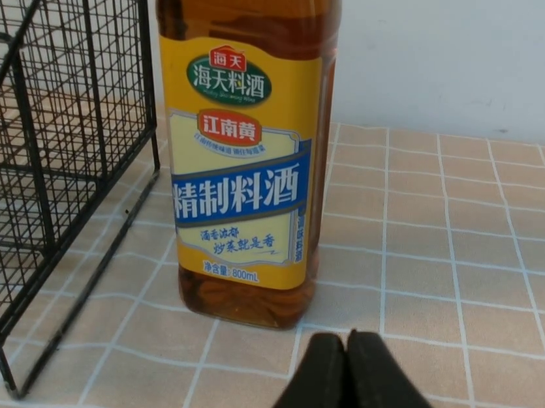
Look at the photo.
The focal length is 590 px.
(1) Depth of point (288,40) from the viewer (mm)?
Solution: About 261 millimeters
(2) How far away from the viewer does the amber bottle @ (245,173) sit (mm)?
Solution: About 304 millimeters
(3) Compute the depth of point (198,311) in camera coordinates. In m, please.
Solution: About 0.361 meters
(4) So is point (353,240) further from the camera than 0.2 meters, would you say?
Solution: Yes
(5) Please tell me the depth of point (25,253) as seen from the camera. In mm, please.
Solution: About 383 millimeters
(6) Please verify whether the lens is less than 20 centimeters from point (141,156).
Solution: No
